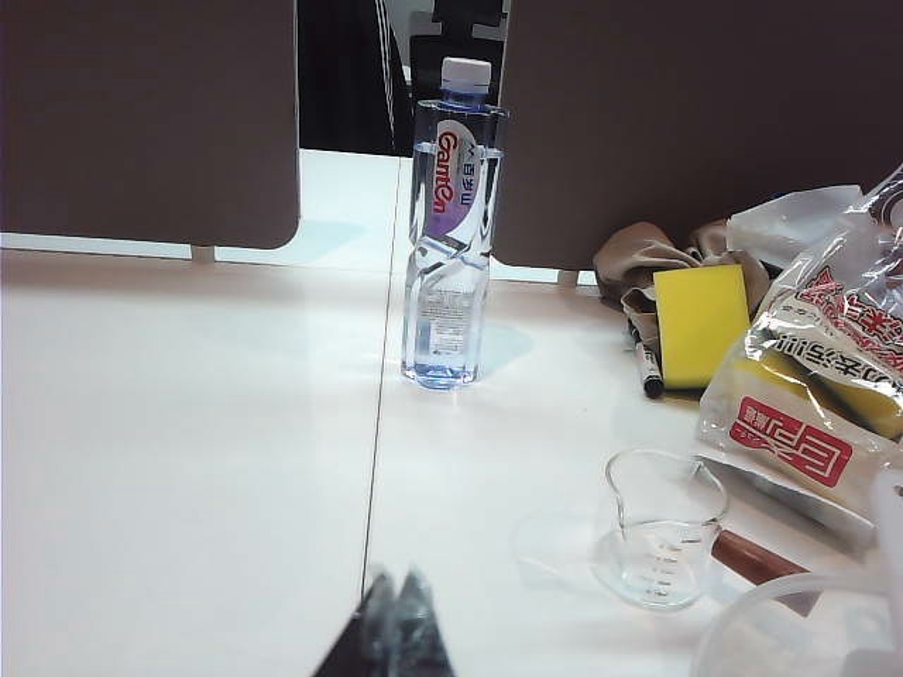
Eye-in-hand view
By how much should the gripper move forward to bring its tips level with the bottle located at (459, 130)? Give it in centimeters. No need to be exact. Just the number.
36
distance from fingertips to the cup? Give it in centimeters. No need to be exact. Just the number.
34
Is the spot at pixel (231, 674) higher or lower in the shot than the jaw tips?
lower
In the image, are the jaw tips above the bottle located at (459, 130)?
no
